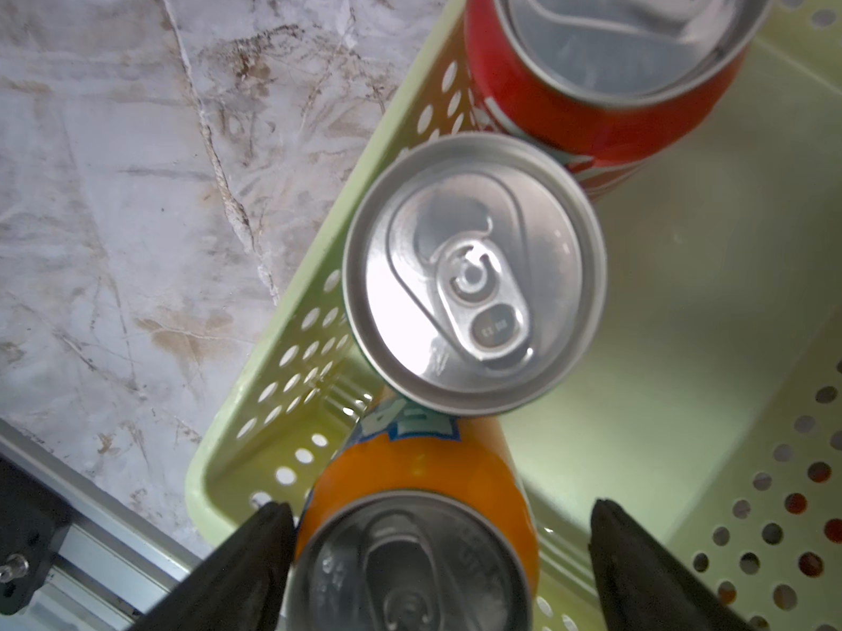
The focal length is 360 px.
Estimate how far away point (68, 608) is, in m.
0.22
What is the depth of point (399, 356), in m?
0.08
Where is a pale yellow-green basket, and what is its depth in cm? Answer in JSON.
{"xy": [764, 387], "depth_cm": 17.8}
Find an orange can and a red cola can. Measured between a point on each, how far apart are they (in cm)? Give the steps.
Orange can: pixel (415, 533), depth: about 7.6 cm
Red cola can: pixel (596, 76), depth: about 7.2 cm
Difference in the image plane: about 9.5 cm
Depth difference = 7.6 - 7.2 = 0.4 cm
Total distance = sqrt(difference in the image plane^2 + depth difference^2) = sqrt(9.5^2 + 0.4^2) = 9.5 cm
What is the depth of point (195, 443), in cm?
20.9
